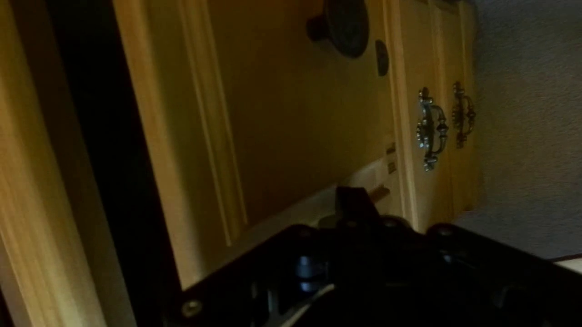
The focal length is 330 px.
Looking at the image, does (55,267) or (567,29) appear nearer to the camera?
(55,267)

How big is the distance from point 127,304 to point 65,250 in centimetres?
4.7

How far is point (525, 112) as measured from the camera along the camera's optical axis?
1.968 feet

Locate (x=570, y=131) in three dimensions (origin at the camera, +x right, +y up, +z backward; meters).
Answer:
(0.476, 0.059, -0.575)

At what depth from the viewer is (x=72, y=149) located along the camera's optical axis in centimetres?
13.6

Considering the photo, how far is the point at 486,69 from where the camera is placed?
61.7 centimetres

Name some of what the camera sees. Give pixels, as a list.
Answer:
- dark round knob (349,29)

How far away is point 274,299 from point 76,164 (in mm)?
98

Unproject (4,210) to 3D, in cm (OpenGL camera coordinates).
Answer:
(-10.5, -1.6, -12.1)

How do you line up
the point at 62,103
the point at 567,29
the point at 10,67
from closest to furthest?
1. the point at 10,67
2. the point at 62,103
3. the point at 567,29

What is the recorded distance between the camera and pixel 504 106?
614mm

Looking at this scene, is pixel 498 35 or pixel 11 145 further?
pixel 498 35

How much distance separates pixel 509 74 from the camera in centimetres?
60.0

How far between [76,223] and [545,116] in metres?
0.707

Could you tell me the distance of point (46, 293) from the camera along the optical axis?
0.129 m

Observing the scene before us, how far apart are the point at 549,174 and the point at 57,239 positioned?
724mm

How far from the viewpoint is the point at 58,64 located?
135 millimetres

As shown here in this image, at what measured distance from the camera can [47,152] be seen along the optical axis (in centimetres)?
12.1
